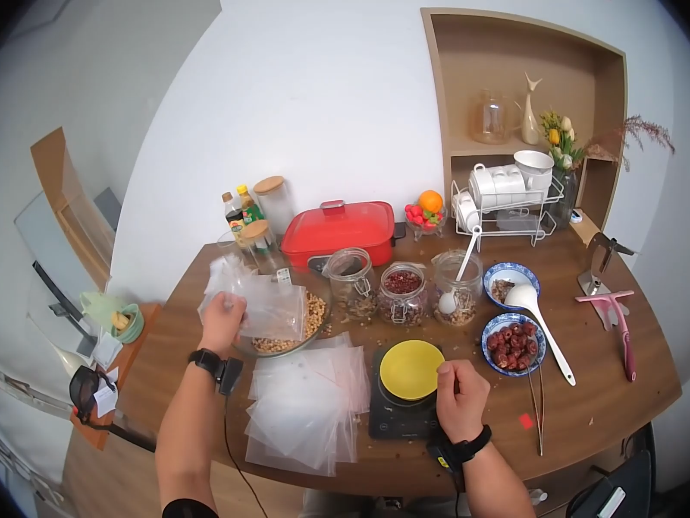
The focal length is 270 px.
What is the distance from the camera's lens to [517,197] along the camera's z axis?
581mm

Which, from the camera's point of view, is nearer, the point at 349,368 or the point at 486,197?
the point at 349,368

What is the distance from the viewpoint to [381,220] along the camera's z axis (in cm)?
72.4

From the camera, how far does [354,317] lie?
616 mm

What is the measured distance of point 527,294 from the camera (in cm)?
49.5

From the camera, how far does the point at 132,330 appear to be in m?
1.100

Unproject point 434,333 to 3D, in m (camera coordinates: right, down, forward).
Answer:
(0.195, 0.162, 0.543)

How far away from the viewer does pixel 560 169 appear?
1.834 ft

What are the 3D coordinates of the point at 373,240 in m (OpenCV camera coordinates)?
(0.075, -0.047, 0.698)

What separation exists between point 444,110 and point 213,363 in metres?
0.830

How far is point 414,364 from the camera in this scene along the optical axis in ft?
1.401

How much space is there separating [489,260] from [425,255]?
0.623ft

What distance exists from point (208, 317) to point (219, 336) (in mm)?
50

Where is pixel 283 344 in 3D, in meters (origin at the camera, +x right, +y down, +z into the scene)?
(-0.137, 0.189, 0.557)

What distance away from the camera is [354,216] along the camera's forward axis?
736 mm

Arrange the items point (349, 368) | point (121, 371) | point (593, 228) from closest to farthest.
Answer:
point (349, 368) → point (593, 228) → point (121, 371)

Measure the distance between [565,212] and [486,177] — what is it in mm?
347

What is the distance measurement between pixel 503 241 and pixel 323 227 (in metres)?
0.538

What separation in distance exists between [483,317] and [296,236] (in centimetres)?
54.7

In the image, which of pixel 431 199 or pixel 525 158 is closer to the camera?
pixel 525 158

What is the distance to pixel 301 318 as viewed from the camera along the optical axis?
1.867 ft

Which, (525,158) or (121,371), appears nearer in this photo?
(525,158)

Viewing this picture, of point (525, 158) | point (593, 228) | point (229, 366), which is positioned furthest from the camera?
point (593, 228)
